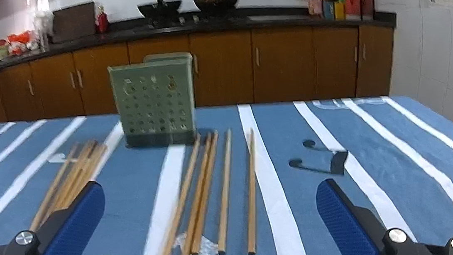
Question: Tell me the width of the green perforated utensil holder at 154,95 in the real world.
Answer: 5.1 inches

